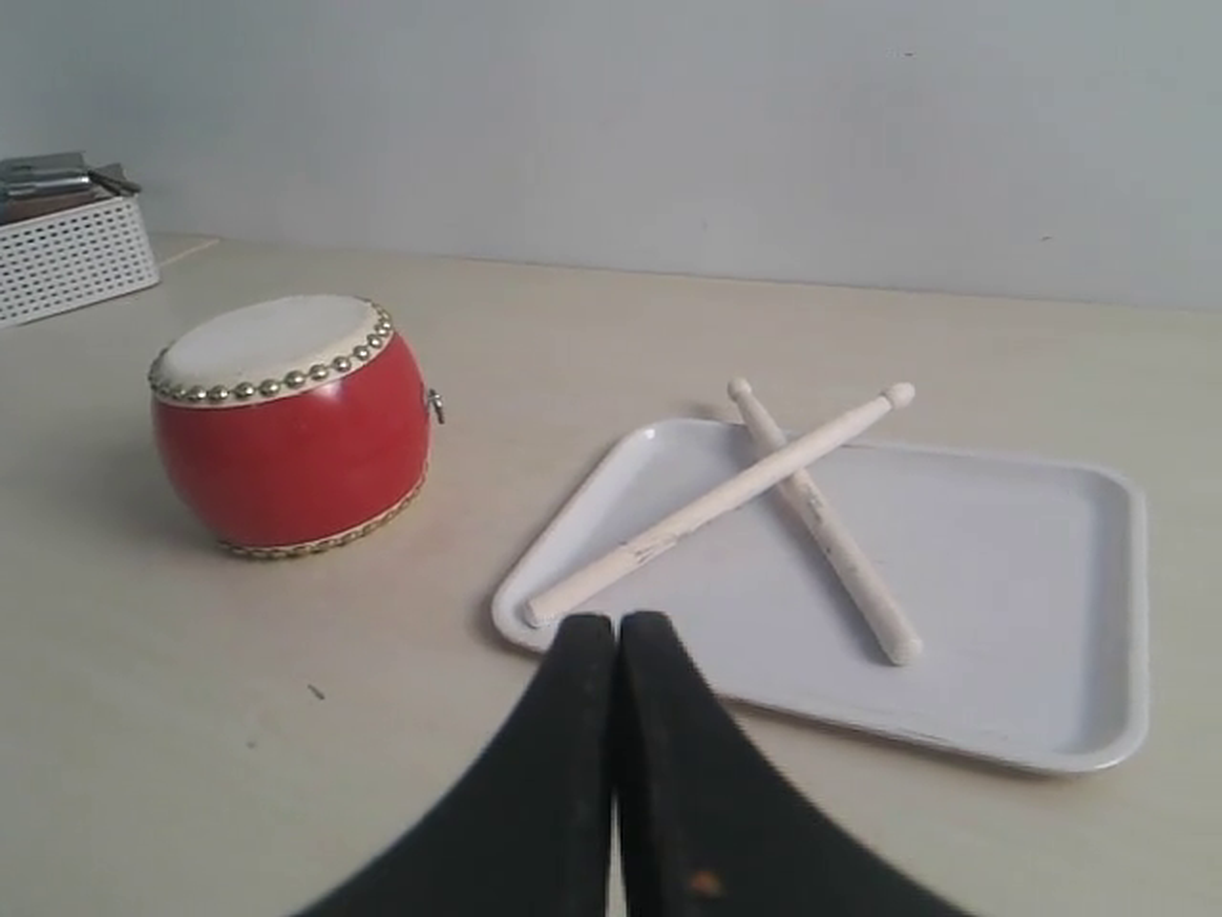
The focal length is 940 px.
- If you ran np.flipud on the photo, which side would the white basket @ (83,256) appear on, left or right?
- Left.
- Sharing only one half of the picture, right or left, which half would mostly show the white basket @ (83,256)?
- Left.
